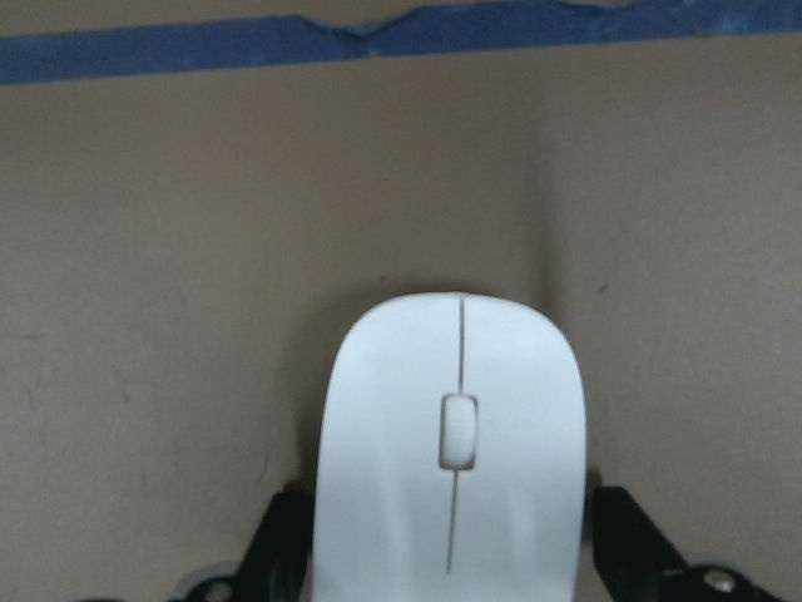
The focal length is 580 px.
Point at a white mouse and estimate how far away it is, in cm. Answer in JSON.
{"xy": [449, 496], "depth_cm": 12.3}
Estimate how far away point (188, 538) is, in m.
0.15
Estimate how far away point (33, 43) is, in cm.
12.4
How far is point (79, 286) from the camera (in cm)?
13.5
